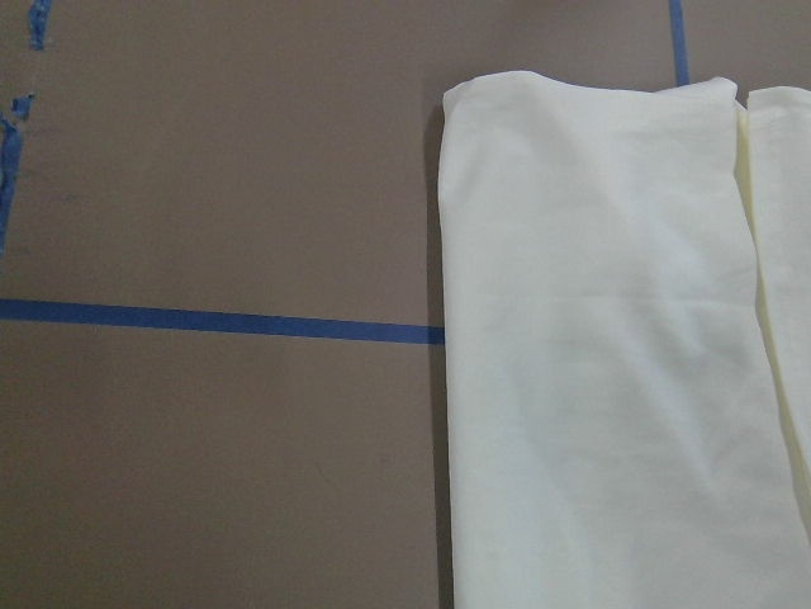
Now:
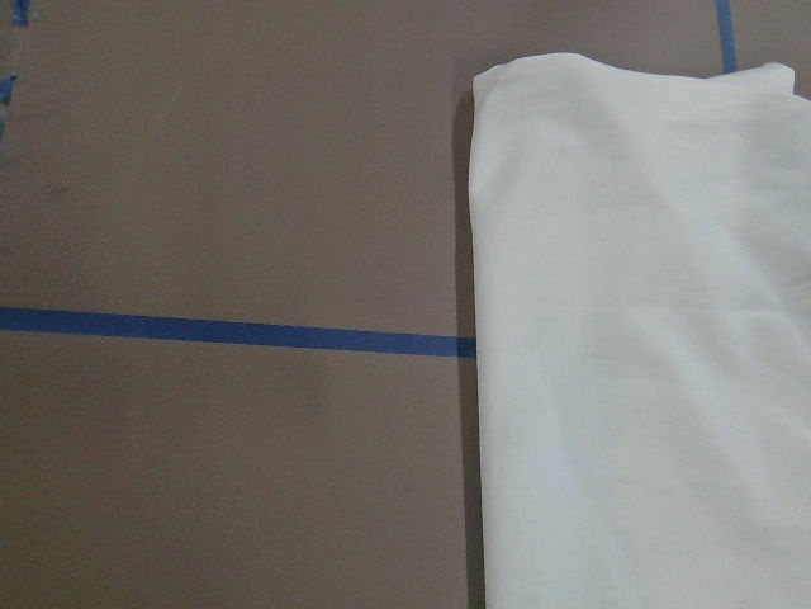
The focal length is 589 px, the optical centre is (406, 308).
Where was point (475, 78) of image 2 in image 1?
[445, 93]
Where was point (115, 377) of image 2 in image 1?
[124, 361]
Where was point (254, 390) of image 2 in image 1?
[246, 372]
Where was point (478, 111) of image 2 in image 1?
[445, 123]
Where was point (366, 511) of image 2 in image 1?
[347, 478]
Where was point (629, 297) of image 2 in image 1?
[581, 288]
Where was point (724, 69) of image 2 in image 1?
[676, 81]
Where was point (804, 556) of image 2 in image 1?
[738, 517]
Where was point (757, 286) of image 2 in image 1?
[698, 278]
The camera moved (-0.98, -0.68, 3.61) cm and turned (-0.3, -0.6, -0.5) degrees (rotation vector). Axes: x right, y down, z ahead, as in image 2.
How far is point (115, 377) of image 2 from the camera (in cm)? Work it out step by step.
Same point in image 1: (124, 361)
Lens distortion: small
Without the rotation = (124, 361) rotated by (0.3, 0.6, 0.5) degrees = (131, 355)
Parallax in y = 355 - 377 = -22 px
Pixels from centre = 355 - 308 = 47 px
Depth = (focal length * move down - pixels from centre * move ahead) / parallax = (589 * (-0.68) - 47 * 3.61) / (-22) = (-400.52 - 169.67) / (-22) = -570.19 / (-22) = 25.9 cm
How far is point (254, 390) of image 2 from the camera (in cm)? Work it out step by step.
Same point in image 1: (246, 372)
Lens distortion: small
Without the rotation = (246, 372) rotated by (0.3, 0.6, 0.5) degrees = (252, 367)
Parallax in y = 367 - 390 = -23 px
Pixels from centre = 367 - 308 = 59 px
Depth = (focal length * move down - pixels from centre * move ahead) / parallax = (589 * (-0.68) - 59 * 3.61) / (-23) = (-400.52 - 212.99) / (-23) = -613.51 / (-23) = 26.7 cm
